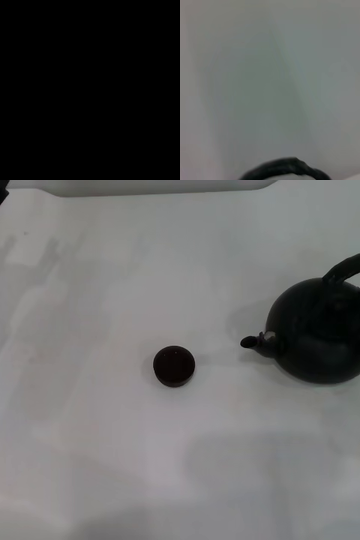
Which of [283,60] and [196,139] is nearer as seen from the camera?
[283,60]

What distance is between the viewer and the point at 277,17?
18.23 inches

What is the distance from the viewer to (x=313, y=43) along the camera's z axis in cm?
44.9

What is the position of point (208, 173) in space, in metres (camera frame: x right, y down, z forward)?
(-0.172, 0.233, 0.638)

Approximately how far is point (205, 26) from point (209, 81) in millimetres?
136

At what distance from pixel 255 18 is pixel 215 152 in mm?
363

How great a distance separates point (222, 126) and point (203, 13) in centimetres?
28.4

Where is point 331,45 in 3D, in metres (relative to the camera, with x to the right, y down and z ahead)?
(0.119, -0.086, 0.441)

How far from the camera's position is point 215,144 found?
61.4 cm

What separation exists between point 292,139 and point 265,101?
0.108m

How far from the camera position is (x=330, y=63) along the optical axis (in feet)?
1.482

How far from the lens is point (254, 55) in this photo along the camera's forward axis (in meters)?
0.516

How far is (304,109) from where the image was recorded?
0.499 meters

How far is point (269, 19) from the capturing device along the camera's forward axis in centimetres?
47.2

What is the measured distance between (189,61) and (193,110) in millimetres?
136

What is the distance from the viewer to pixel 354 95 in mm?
457

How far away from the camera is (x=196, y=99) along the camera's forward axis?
2.017 feet

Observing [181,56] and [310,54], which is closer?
[310,54]

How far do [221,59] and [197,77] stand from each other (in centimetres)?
8.9

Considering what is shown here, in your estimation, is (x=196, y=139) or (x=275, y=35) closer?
(x=275, y=35)

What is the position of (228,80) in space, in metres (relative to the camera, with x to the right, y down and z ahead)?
(-0.104, -0.024, 0.564)
